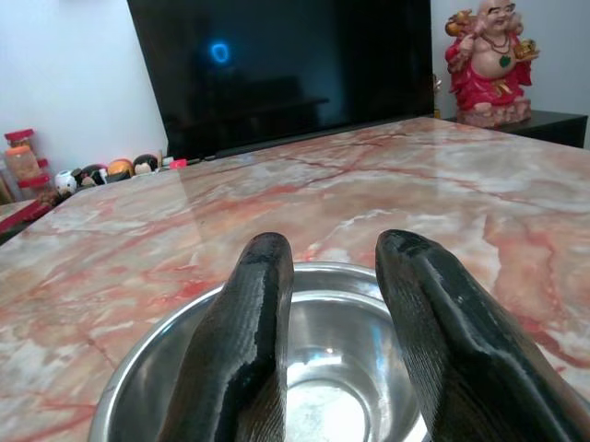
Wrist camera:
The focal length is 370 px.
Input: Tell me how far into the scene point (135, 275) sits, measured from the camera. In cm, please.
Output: 39.7
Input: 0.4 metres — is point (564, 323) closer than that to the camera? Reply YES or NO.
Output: YES
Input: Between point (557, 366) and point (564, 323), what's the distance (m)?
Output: 0.038
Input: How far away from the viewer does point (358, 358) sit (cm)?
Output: 19.9
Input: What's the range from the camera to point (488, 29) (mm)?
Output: 1326
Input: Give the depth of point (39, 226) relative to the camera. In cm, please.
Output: 66.2
